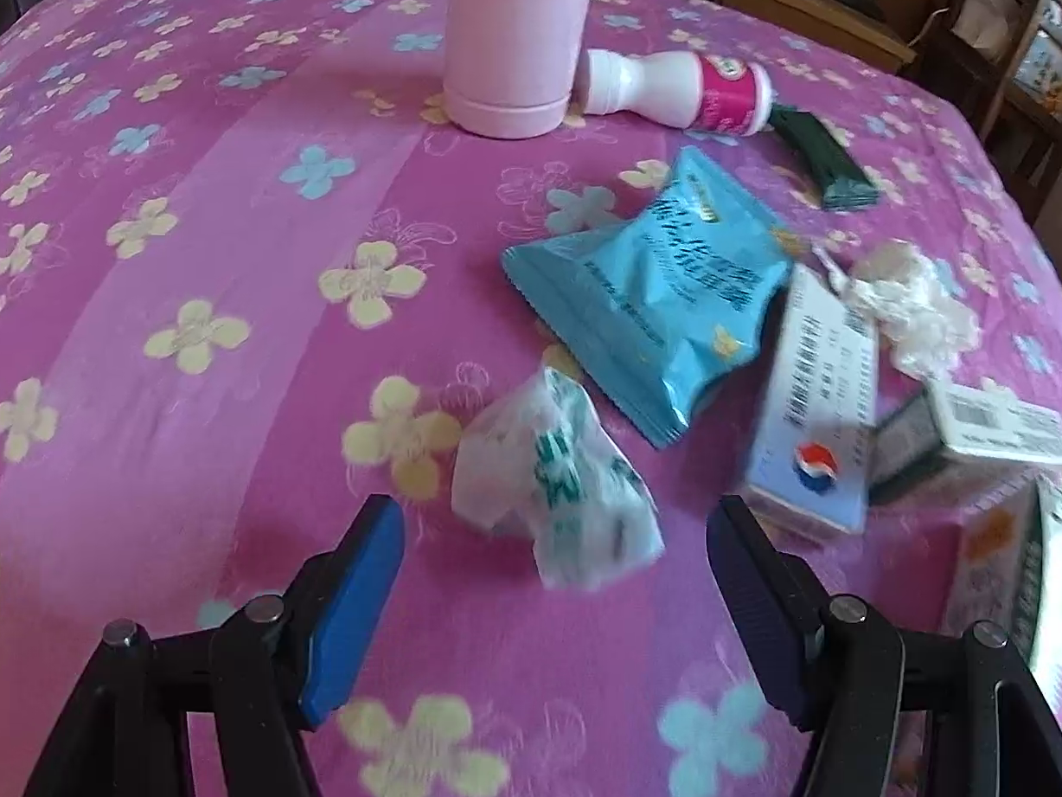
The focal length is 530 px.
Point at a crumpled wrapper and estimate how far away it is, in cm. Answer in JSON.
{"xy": [555, 474], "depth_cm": 12.8}
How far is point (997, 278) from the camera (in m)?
0.295
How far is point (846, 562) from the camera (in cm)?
15.8
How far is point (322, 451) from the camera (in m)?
0.152
